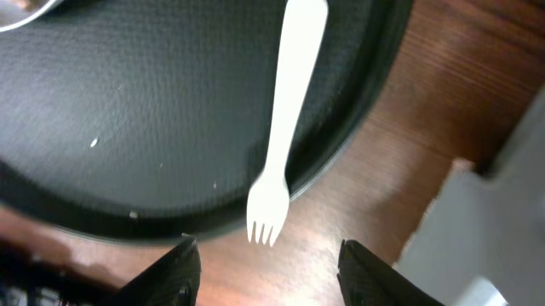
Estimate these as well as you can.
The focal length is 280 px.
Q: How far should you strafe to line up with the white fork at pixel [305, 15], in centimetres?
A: Right by 1.9 centimetres
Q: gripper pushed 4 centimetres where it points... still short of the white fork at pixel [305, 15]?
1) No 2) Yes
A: 2) Yes
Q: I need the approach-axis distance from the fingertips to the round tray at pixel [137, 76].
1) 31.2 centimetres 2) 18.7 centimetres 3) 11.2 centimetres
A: 3) 11.2 centimetres
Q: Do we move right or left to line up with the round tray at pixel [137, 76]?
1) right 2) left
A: 2) left
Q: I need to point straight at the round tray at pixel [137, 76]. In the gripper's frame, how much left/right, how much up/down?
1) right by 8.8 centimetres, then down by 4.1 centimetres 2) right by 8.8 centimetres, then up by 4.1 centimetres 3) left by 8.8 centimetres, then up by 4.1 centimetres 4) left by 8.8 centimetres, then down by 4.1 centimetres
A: 3) left by 8.8 centimetres, then up by 4.1 centimetres
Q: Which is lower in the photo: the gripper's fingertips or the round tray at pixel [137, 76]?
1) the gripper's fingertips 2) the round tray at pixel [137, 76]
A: 1) the gripper's fingertips
